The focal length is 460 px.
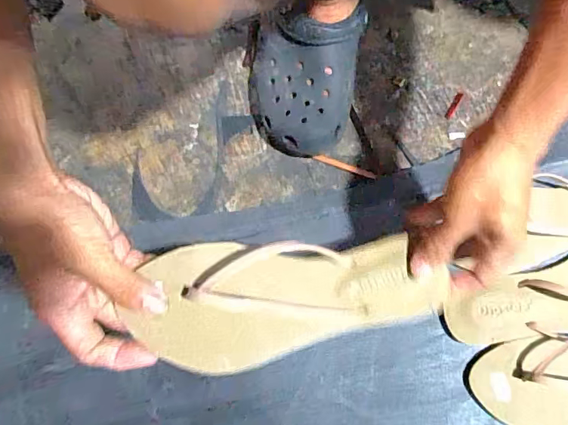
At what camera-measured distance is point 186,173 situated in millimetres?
534

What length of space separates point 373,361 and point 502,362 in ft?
0.411

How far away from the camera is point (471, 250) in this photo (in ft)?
1.144

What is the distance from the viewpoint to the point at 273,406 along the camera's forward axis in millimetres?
465

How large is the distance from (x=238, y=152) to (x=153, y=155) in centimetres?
9.6

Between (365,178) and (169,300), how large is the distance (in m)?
0.250

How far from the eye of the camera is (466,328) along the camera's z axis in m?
0.434

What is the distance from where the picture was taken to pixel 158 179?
536 mm

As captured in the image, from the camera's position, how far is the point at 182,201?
525mm

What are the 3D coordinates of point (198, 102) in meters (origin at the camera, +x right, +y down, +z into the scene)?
(-0.096, -0.129, 0.552)

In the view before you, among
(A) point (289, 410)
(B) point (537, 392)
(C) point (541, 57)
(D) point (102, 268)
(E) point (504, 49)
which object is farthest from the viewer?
(E) point (504, 49)

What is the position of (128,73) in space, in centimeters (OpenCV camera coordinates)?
(-18.0, -16.5, 57.3)

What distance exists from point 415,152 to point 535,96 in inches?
9.04

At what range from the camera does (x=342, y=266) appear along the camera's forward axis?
376 millimetres

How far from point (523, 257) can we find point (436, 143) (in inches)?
6.23

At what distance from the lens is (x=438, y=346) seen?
0.446 m

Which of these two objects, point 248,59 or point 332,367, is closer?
point 332,367

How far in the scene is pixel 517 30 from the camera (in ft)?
1.672

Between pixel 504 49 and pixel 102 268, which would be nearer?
pixel 102 268

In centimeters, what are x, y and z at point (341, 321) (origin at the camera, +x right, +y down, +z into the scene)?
(4.7, 8.7, 36.6)

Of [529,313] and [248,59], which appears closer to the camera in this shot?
[529,313]

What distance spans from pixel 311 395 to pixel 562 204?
31.8cm

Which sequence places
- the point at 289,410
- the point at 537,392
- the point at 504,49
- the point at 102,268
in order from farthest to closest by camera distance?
the point at 504,49 > the point at 289,410 > the point at 537,392 > the point at 102,268
